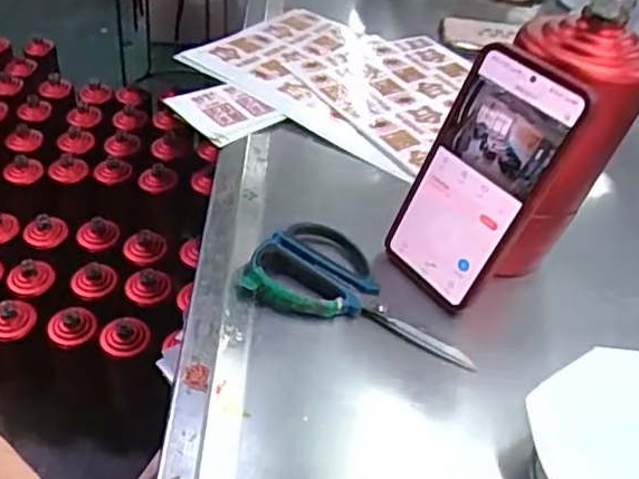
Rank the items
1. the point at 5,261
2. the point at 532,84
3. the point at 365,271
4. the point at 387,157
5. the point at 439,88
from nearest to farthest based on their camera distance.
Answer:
the point at 532,84 < the point at 365,271 < the point at 387,157 < the point at 439,88 < the point at 5,261

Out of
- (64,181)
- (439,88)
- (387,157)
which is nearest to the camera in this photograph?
(387,157)

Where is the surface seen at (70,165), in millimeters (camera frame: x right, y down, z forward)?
(-485, -146, 1240)

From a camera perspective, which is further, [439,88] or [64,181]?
[64,181]

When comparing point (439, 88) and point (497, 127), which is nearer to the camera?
point (497, 127)

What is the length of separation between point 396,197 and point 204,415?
312 mm

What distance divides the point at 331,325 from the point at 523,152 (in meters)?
0.161

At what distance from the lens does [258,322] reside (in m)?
0.461

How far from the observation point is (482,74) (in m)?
0.461

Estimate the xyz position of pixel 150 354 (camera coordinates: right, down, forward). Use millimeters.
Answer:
(-247, 168, 938)

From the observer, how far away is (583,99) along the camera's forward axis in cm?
42.0

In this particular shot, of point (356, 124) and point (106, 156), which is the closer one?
point (356, 124)

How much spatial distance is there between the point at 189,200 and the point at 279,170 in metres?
0.613

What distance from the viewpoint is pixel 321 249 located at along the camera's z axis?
522 millimetres

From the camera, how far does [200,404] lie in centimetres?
39.8

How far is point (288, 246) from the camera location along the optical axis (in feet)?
1.660

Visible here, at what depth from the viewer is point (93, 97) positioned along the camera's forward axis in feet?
4.558

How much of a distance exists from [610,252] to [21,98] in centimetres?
122.8

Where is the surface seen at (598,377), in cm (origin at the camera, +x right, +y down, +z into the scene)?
(15.7, 8.2, 42.7)

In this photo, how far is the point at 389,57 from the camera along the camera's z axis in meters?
0.792

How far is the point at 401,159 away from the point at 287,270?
7.62 inches

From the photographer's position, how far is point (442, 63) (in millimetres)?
804

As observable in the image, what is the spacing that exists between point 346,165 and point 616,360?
0.958ft
